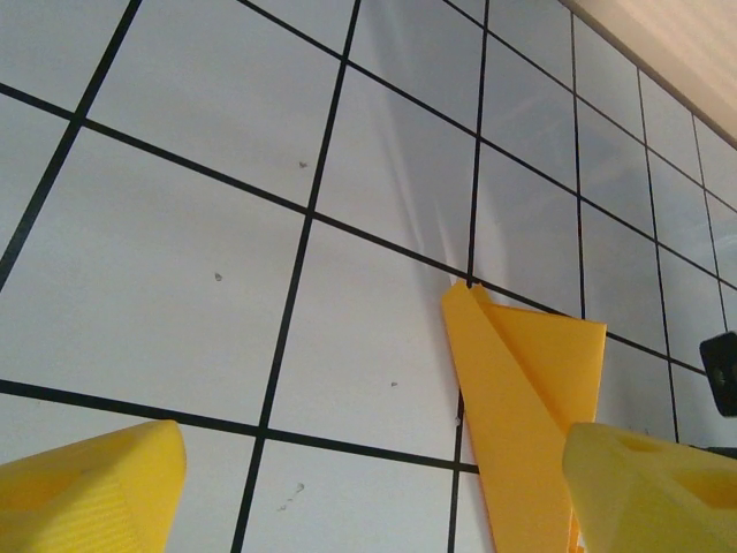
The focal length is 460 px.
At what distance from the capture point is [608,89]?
0.408 m

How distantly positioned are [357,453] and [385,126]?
17.3cm

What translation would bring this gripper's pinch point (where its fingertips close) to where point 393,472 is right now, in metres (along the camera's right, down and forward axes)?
(0.011, 0.052, 0.109)

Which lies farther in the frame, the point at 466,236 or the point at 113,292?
the point at 466,236

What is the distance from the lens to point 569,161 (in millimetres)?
343

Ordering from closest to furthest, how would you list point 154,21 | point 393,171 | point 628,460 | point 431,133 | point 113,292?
point 628,460
point 113,292
point 154,21
point 393,171
point 431,133

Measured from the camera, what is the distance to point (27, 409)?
0.473 ft

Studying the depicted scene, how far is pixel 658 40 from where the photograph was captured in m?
0.461

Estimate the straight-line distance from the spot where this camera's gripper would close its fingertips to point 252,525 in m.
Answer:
0.104

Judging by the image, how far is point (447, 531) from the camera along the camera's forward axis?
20.9 centimetres

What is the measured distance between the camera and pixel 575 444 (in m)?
0.090

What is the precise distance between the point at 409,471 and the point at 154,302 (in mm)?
132

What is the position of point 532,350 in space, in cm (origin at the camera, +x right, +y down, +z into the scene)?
(7.4, 3.2, 20.4)

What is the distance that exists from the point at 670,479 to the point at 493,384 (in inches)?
5.90

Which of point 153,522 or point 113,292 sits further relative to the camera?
point 113,292

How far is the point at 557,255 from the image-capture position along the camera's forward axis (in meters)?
0.305

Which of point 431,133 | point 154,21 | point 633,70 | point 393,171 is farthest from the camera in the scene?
point 633,70

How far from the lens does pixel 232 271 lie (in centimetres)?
19.0

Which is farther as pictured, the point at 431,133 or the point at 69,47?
the point at 431,133

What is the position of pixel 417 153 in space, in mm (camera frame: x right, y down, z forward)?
(29, -72, 264)

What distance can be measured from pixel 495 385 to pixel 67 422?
17.3 cm

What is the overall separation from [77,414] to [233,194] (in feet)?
0.338

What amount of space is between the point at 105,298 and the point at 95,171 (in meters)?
0.050

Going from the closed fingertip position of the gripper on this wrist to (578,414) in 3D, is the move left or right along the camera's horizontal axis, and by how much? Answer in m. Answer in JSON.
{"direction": "right", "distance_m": 0.089}

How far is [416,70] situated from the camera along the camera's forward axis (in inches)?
11.11

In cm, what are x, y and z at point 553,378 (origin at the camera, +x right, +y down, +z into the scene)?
(8.2, 4.3, 19.8)

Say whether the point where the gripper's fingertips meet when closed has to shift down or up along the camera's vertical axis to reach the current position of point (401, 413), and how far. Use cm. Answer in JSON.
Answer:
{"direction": "down", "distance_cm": 2.8}
